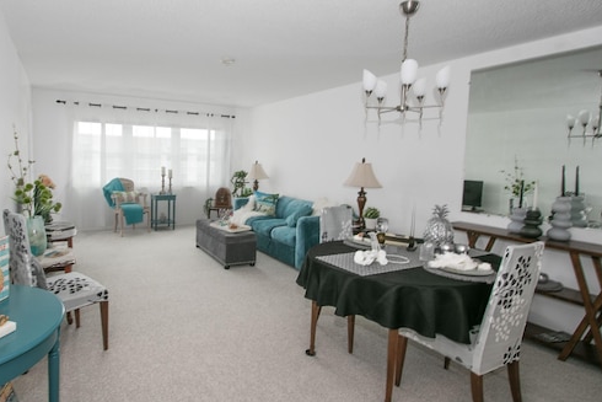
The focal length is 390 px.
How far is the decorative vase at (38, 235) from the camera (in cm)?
297.9
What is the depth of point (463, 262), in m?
2.15
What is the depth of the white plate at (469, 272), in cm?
207.0
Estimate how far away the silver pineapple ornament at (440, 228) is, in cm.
250.0
